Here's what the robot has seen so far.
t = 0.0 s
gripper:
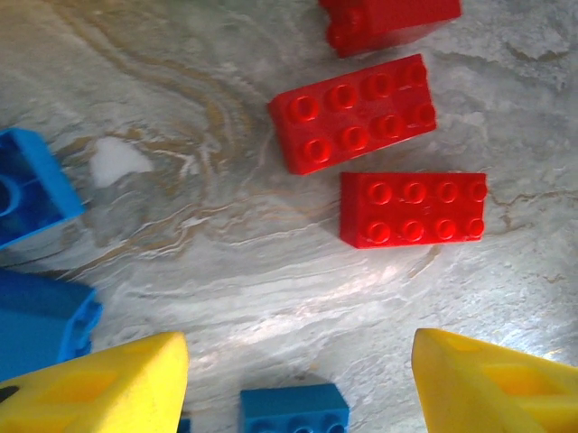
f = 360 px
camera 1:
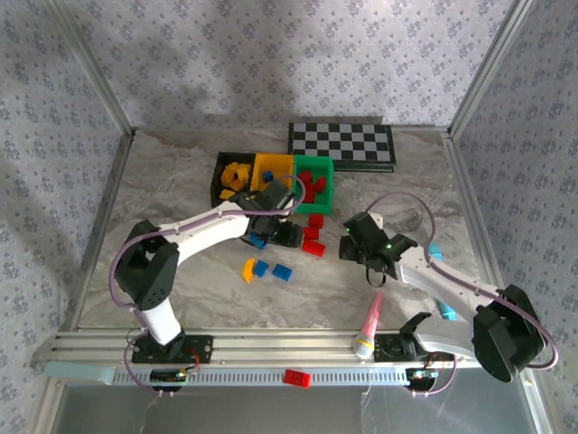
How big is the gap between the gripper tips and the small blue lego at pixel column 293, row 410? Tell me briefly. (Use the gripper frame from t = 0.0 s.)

It measures 8.0 cm.

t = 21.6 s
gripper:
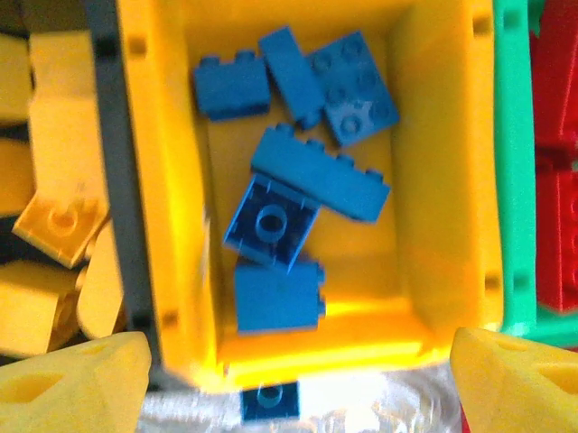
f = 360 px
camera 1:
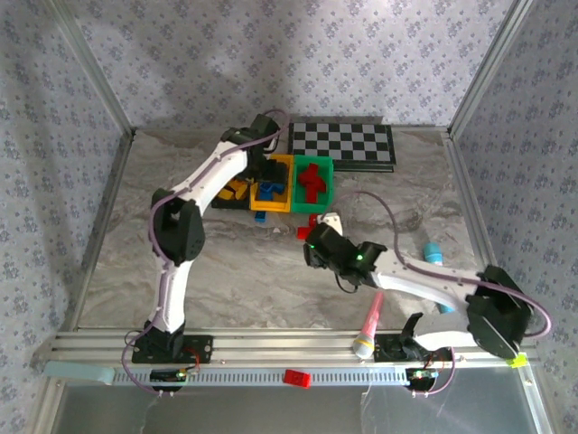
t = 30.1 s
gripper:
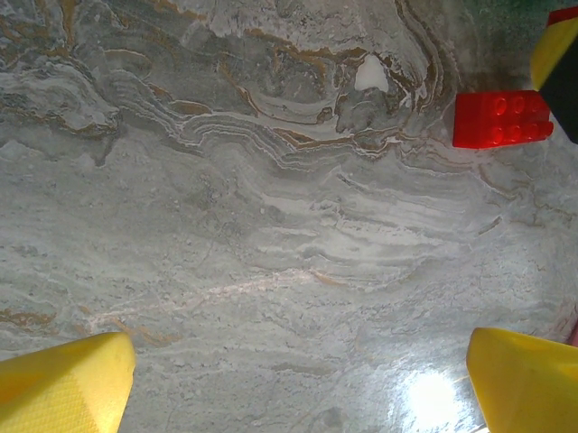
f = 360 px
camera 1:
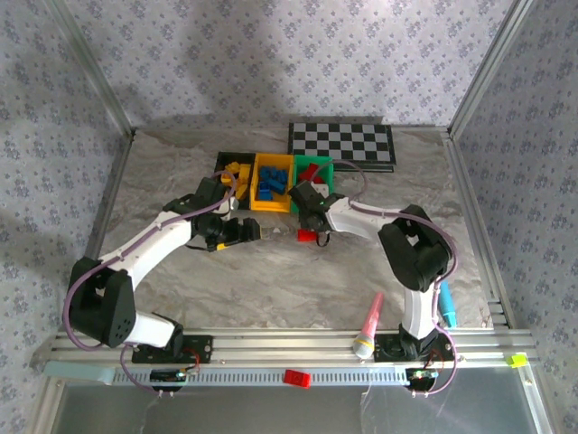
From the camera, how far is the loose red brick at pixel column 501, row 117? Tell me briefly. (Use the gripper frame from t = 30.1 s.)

Roughly 20.0 cm from the viewpoint.

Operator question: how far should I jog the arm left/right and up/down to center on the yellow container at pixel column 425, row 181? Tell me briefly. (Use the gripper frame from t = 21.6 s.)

Go 5.6 cm to the right and 1.8 cm up.

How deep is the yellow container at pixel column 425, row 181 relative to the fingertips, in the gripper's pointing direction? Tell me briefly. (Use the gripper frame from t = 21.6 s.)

Around 8.1 cm to go.

